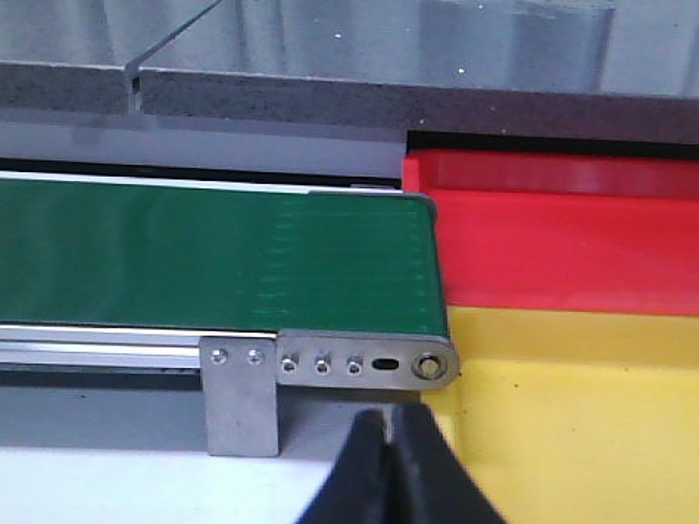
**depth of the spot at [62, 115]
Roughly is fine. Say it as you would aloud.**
twenty-four inches

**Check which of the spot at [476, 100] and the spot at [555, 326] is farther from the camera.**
the spot at [476, 100]

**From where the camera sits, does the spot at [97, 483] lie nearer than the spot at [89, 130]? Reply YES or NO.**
YES

